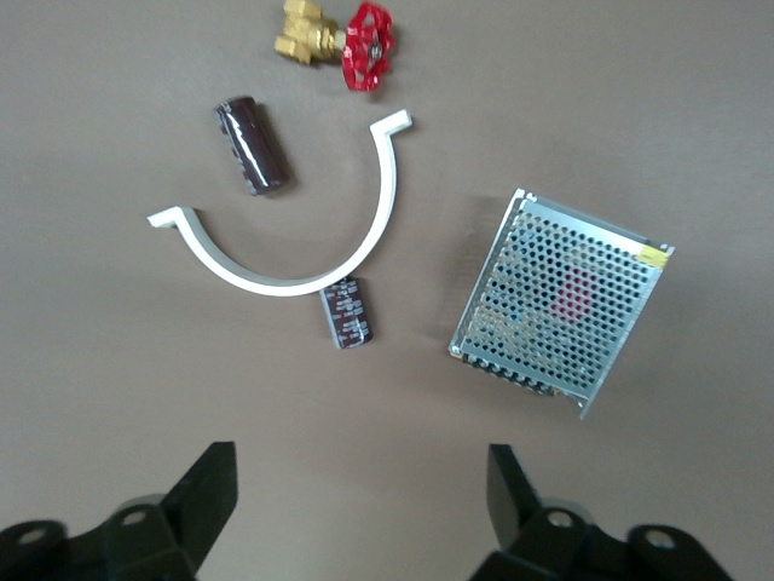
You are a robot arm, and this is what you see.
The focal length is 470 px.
side-to-side offset of the white curved strip from fingertips -> That's 14.1 cm to the left.
Where does the small dark cylindrical capacitor at (243, 120) sit, left or right, with respect to the gripper? -> Left, judging by the image.
Along the approach direction, how far is the white curved strip past the fingertips? -> That'd be 17.7 cm.
